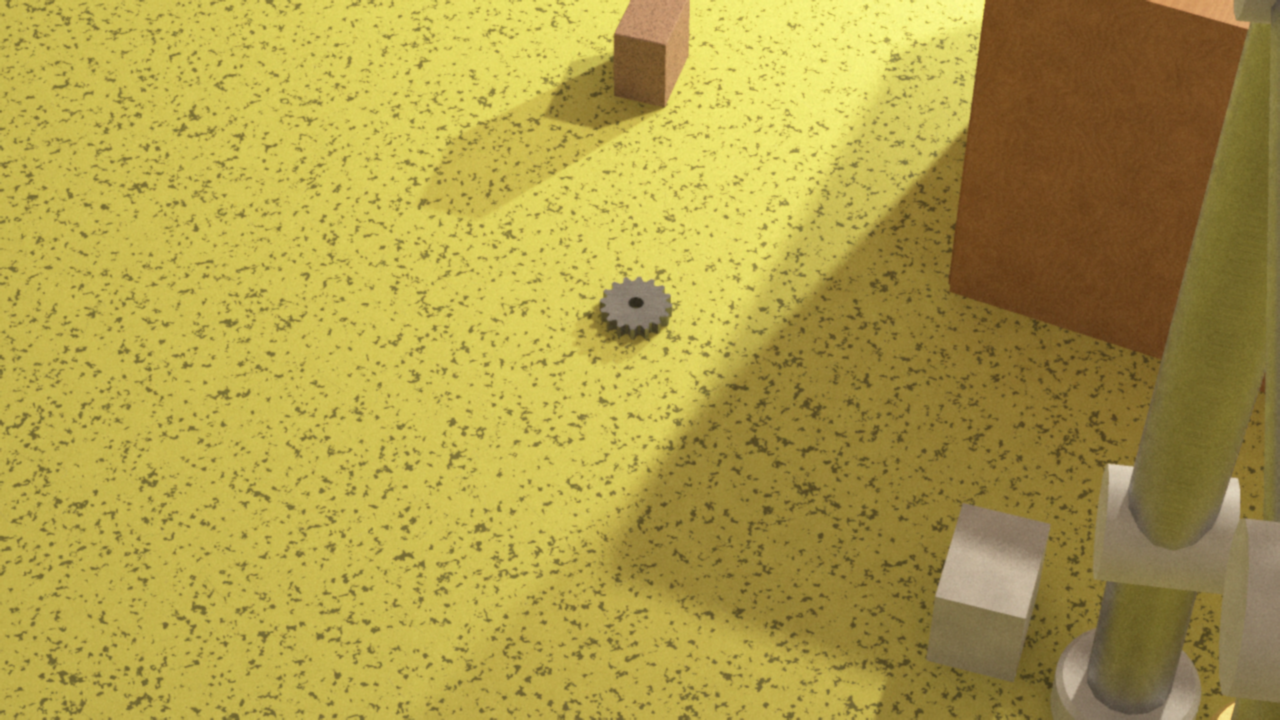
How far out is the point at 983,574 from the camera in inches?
66.07

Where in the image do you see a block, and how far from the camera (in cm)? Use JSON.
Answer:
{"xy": [987, 592], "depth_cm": 166.9}

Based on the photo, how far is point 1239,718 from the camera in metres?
1.042

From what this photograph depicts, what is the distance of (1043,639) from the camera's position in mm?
1729

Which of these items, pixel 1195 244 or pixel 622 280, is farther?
pixel 622 280

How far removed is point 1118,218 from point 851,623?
332mm

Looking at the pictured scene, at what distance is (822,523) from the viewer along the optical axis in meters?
1.791

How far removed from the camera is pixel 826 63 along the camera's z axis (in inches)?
82.33

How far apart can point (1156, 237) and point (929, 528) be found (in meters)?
0.249

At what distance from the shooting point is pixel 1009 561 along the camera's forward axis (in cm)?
168.5

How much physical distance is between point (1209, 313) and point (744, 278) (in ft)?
2.099

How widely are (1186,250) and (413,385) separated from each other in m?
0.535

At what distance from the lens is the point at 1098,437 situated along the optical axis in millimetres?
1841

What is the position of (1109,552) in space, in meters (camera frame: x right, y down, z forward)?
(0.266, 0.109, 1.527)

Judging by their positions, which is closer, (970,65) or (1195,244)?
(1195,244)

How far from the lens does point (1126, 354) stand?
1892 millimetres

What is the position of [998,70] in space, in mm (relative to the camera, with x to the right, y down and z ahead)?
(235, -189, 1764)
